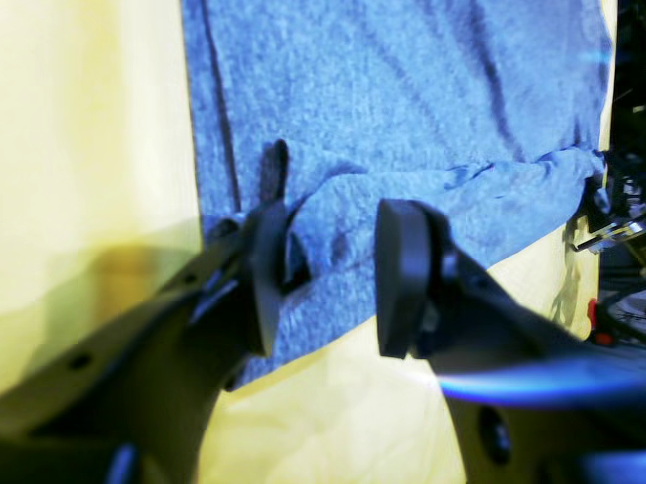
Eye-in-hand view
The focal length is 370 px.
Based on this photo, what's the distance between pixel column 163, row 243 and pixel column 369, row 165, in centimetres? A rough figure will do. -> ~11 centimetres
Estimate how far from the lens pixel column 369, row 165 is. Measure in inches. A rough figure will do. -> ~7 inches
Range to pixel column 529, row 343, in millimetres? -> ~61 millimetres
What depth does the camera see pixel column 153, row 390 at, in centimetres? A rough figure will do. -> ~6 centimetres
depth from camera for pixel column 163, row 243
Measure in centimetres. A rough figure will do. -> ~12 centimetres
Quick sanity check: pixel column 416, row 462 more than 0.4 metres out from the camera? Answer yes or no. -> no
